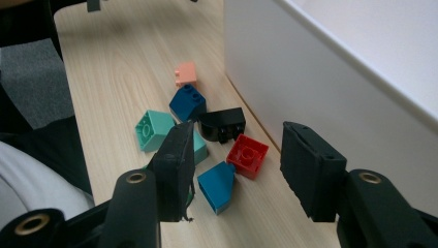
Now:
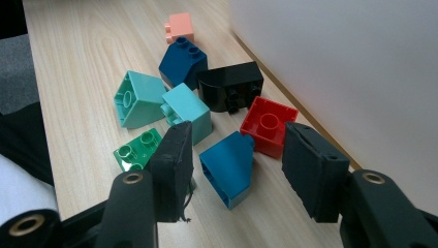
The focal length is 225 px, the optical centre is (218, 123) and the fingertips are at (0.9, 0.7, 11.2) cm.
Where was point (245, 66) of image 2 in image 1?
[233, 111]
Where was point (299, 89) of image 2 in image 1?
[270, 131]
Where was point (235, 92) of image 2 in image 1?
[224, 130]
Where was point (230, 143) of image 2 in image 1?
[219, 169]
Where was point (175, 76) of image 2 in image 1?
[181, 113]
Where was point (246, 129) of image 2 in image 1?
[230, 159]
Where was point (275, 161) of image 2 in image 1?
[251, 181]
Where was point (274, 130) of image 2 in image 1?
[251, 160]
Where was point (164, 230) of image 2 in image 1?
[167, 231]
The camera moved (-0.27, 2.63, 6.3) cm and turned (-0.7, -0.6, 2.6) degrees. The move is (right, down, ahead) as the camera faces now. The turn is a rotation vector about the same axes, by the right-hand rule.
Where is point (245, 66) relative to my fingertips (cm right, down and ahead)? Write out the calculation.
In image 1: (233, 111)
Lens distortion: small
With the camera's turn undone = (233, 111) rotated by (0.7, 0.6, -2.6) degrees = (235, 108)
Parallax in y = 108 - 66 = 42 px
Pixels from centre = 108 - 123 = -15 px
Depth = (focal length * move down - pixels from centre * move ahead) / parallax = (225 * 2.63 - (-15) * 6.3) / 42 = (591.75 - (-94.5)) / 42 = 686.25 / 42 = 16.3 cm
Right of the camera = (x - centre x) * depth / focal length = (245 - 218) * 16.3 / 225 = 2.0 cm
Down from the camera = (y - centre y) * depth / focal length = (66 - 123) * 16.3 / 225 = -4.1 cm
From the fingertips = (right, down, depth) - fingertips = (2.0, -4.1, 16.3) - (0.9, 0.7, 11.2) = (1.1, -4.8, 5.1) cm
Would the fingertips close on that exact spot? no
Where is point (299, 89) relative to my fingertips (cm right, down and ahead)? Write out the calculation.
In image 1: (270, 131)
Lens distortion: small
With the camera's turn undone = (270, 131) rotated by (0.7, 0.6, -2.6) degrees = (273, 126)
Parallax in y = 126 - 89 = 37 px
Pixels from centre = 126 - 123 = 3 px
Depth = (focal length * move down - pixels from centre * move ahead) / parallax = (225 * 2.63 - 3 * 6.3) / 37 = (591.75 - 18.9) / 37 = 572.85 / 37 = 15.5 cm
Right of the camera = (x - centre x) * depth / focal length = (299 - 218) * 15.5 / 225 = 5.6 cm
Down from the camera = (y - centre y) * depth / focal length = (89 - 123) * 15.5 / 225 = -2.3 cm
From the fingertips = (right, down, depth) - fingertips = (5.6, -2.3, 15.5) - (0.9, 0.7, 11.2) = (4.7, -3.0, 4.3) cm
Would the fingertips close on that exact spot? no
